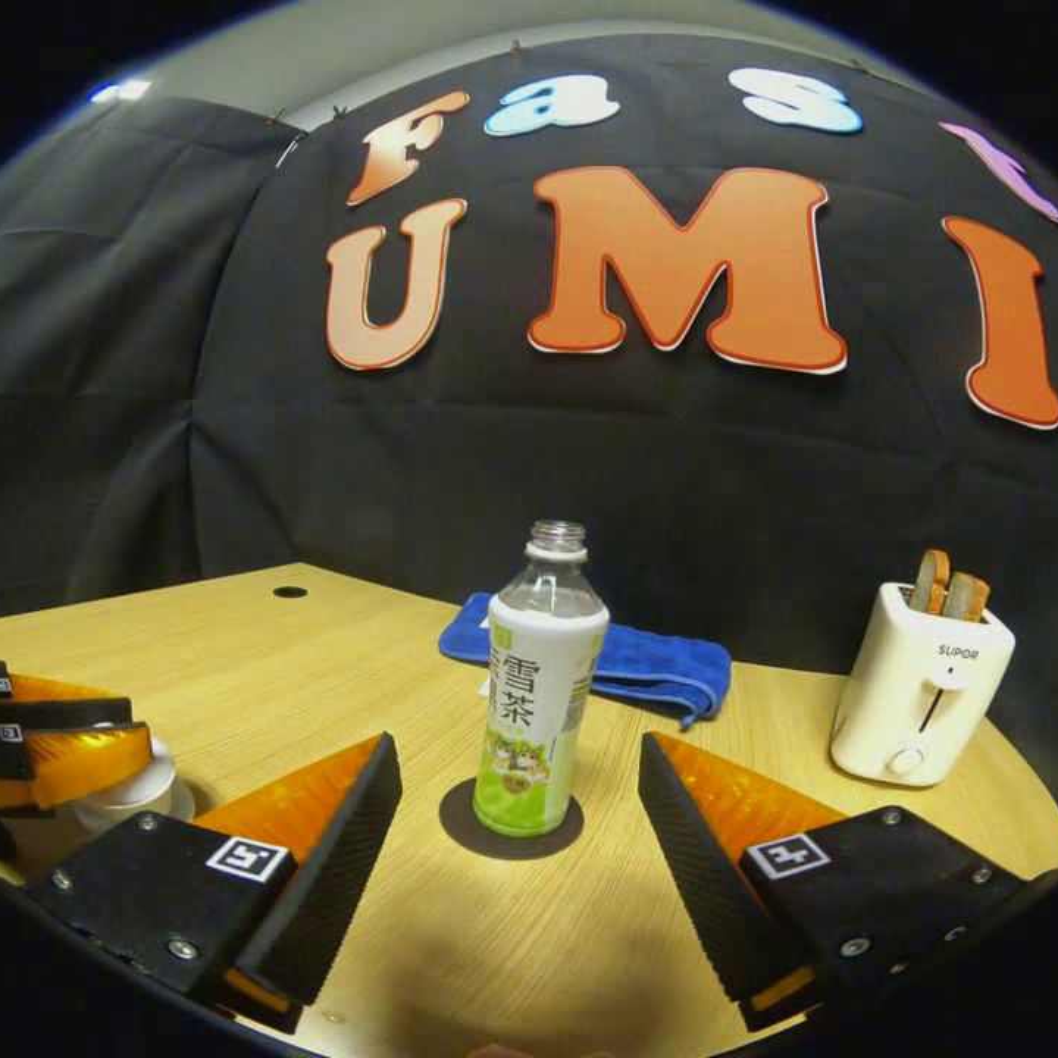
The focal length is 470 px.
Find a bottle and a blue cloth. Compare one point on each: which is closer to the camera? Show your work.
Bottle: at (545, 612), depth ≈ 19.0 cm
Blue cloth: at (657, 670), depth ≈ 41.0 cm
Depths: 19.0 < 41.0
Answer: bottle
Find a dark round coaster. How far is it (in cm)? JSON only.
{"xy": [473, 835], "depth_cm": 22.5}
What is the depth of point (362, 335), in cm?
59.0
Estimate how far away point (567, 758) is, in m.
0.214
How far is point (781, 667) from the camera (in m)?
0.464
